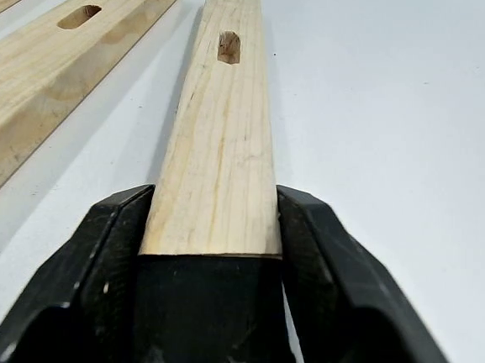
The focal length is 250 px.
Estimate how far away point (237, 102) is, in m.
0.107
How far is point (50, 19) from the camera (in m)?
0.133
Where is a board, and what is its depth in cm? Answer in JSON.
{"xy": [14, 90], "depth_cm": 9.9}
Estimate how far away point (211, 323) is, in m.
0.064
